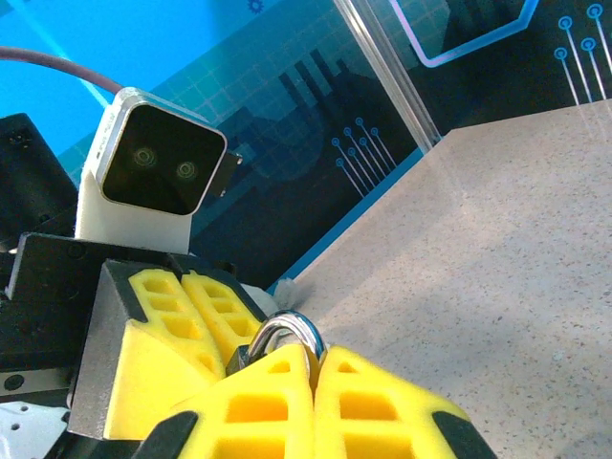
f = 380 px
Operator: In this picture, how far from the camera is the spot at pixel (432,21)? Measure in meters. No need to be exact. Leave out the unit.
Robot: 0.67
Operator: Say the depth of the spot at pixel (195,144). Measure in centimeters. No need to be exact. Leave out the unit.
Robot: 15
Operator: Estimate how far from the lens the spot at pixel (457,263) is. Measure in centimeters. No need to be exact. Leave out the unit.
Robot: 45
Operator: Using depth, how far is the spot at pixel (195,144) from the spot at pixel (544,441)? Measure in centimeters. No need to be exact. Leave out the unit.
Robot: 29
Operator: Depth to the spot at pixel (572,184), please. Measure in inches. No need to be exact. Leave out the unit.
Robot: 17
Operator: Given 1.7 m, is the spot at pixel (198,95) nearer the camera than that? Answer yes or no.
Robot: Yes.
